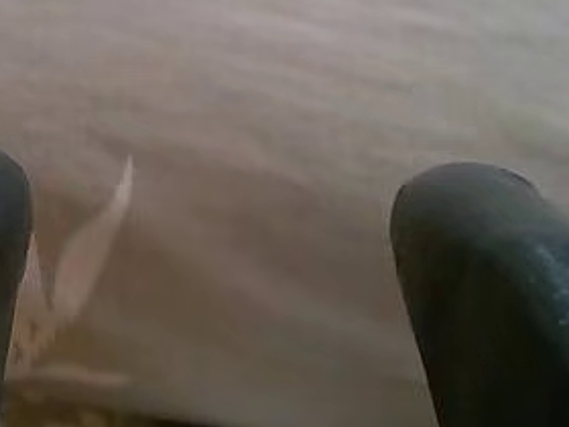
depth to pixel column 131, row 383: 207mm.
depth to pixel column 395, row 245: 111mm.
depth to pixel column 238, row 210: 193mm.
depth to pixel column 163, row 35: 193mm.
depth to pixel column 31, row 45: 185mm.
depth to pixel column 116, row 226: 189mm.
